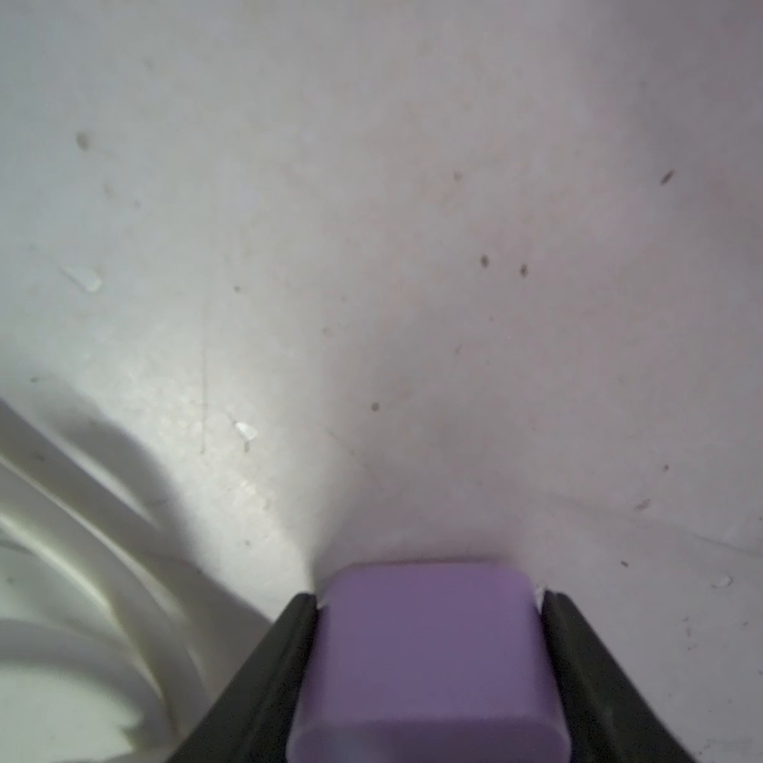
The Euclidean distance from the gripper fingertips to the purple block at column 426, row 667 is 1.8 centimeters.
